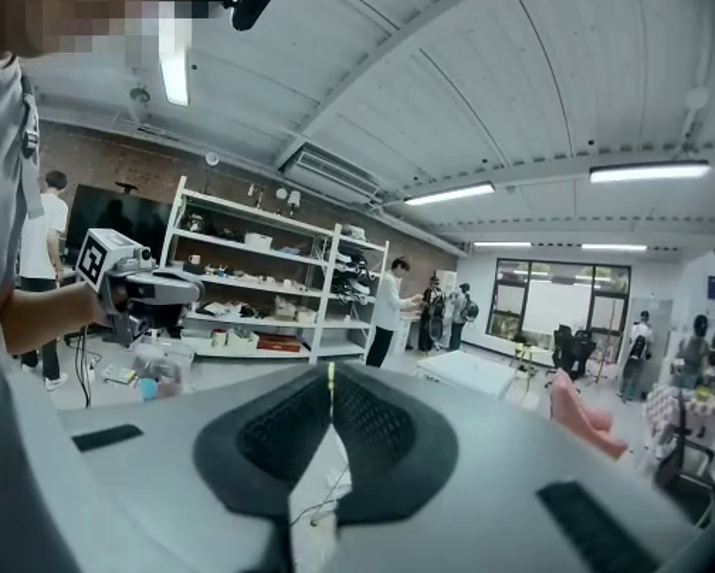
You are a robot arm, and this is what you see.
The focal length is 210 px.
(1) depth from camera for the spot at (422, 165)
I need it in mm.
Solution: 2466 mm.
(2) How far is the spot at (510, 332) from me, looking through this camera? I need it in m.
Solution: 5.004 m.
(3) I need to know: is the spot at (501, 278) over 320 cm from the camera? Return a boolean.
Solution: True
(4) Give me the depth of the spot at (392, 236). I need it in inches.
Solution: 176.7 in.
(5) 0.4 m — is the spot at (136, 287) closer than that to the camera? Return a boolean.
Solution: True
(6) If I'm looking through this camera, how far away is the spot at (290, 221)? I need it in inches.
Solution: 95.6 in.
